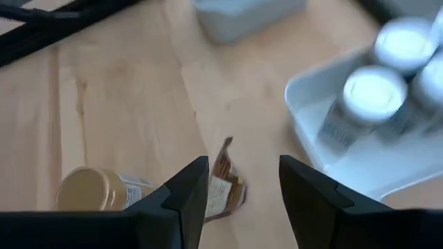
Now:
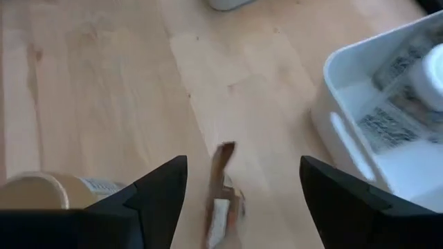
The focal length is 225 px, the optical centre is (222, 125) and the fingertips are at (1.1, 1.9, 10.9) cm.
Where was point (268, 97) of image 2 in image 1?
[256, 112]
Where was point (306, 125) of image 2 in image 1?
[286, 134]
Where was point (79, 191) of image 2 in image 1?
[116, 182]
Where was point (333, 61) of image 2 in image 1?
[290, 87]
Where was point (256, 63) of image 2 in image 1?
[247, 85]
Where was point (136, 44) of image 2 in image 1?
[155, 73]
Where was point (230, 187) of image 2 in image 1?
[235, 175]
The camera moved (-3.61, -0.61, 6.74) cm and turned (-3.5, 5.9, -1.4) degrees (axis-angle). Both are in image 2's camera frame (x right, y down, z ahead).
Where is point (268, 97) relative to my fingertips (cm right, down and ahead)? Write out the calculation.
Same point in image 1: (256, 112)
Lens distortion: small
Without the rotation = (256, 112) rotated by (3.5, -5.9, 1.4) degrees = (233, 99)
Disparity in x = 233 − 268 = -35 px
Pixels from centre = 233 − 222 = 11 px
Depth = (focal length × move right − pixels from centre × move ahead) ÷ disparity = (225 × (-3.61) − 11 × 6.74) ÷ (-35) = (-812.25 − 74.14) ÷ (-35) = -886.39 ÷ (-35) = 25.3 cm
Right of the camera = (x − centre x) × depth ÷ focal length = (268 − 222) × 25.3 ÷ 225 = 5.2 cm
Down from the camera = (y − centre y) × depth ÷ focal length = (97 − 125) × 25.3 ÷ 225 = -3.1 cm
Offset = (right, down, depth) − fingertips = (5.2, -3.1, 25.3) − (1.1, 1.9, 10.9) = (4.1, -5.0, 14.4) cm
If I closed now, would that point be between the fingertips? no
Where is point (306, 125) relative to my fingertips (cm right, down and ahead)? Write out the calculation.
Same point in image 1: (286, 134)
Lens distortion: small
Without the rotation = (286, 134) rotated by (3.5, -5.9, 1.4) degrees = (261, 121)
Disparity in x = 261 − 306 = -45 px
Pixels from centre = 261 − 222 = 39 px
Depth = (focal length × move right − pixels from centre × move ahead) ÷ disparity = (225 × (-3.61) − 39 × 6.74) ÷ (-45) = (-812.25 − 262.86) ÷ (-45) = -1075.11 ÷ (-45) = 23.9 cm
Right of the camera = (x − centre x) × depth ÷ focal length = (306 − 222) × 23.9 ÷ 225 = 8.9 cm
Down from the camera = (y − centre y) × depth ÷ focal length = (125 − 125) × 23.9 ÷ 225 = 0.0 cm
Offset = (right, down, depth) − fingertips = (8.9, 0.0, 23.9) − (1.1, 1.9, 10.9) = (7.8, -1.9, 13.0) cm
If I closed now, would that point be between the fingertips? no
